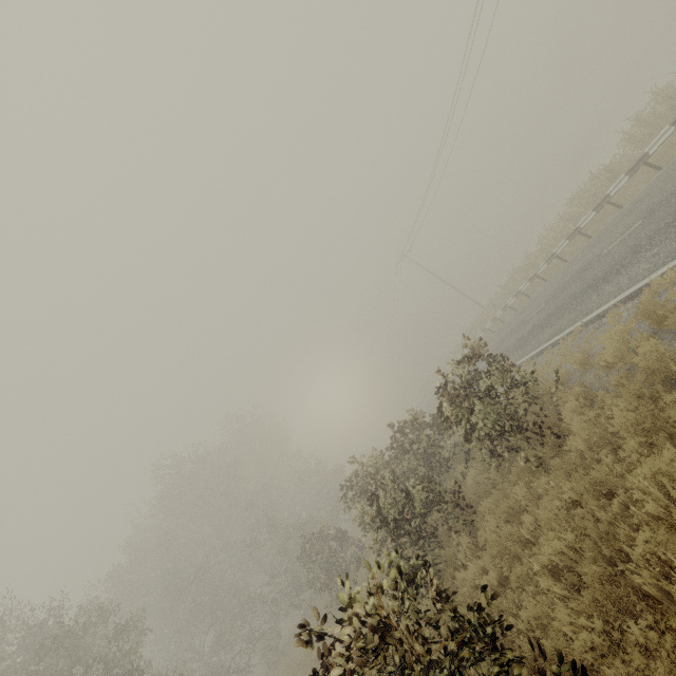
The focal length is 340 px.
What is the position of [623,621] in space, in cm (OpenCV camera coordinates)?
(308, 306, 364)

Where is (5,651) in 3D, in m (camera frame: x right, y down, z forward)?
(-12.15, 11.46, 12.37)

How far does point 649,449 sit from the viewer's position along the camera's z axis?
483 cm

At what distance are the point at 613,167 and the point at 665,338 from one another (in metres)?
14.7

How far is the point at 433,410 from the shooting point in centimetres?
3275

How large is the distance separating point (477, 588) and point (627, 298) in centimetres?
778

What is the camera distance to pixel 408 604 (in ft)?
12.2

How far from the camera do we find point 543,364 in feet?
36.5

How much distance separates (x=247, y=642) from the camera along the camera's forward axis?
80.2ft

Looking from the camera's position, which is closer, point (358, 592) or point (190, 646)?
point (358, 592)

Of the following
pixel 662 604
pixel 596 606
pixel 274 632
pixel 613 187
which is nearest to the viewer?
pixel 662 604

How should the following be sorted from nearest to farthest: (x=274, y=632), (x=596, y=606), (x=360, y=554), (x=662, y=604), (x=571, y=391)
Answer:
(x=662, y=604) < (x=596, y=606) < (x=571, y=391) < (x=360, y=554) < (x=274, y=632)

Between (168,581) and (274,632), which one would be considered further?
(274,632)

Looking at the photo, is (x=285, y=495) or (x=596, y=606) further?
(x=285, y=495)

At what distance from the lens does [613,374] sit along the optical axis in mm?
7207

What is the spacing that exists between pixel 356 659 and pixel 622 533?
375 cm

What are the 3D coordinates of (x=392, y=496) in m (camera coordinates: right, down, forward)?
(1.41, 4.12, 8.75)

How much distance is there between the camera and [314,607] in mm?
3684

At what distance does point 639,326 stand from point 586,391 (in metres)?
1.82

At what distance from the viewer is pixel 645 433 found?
4785 millimetres
